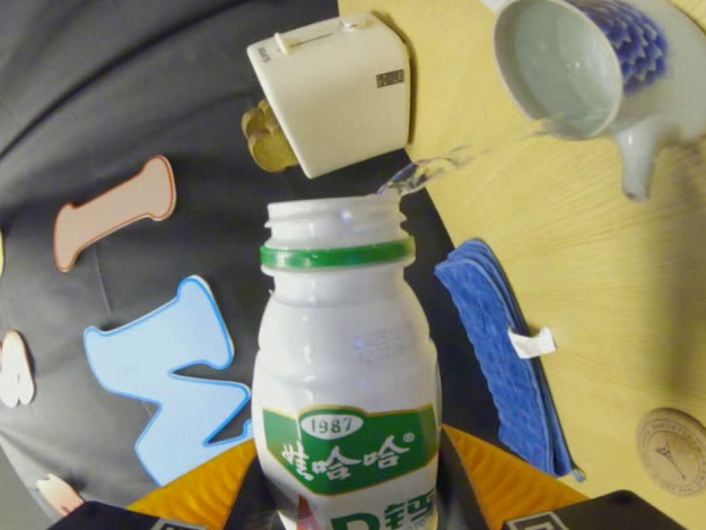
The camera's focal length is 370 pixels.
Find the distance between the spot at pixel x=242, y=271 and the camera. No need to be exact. 52 cm
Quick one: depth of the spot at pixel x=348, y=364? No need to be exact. 9 cm
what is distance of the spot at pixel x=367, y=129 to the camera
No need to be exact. 42 cm
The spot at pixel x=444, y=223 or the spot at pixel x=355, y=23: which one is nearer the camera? the spot at pixel x=355, y=23
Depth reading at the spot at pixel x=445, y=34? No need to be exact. 25 cm
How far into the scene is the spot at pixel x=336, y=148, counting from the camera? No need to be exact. 44 cm
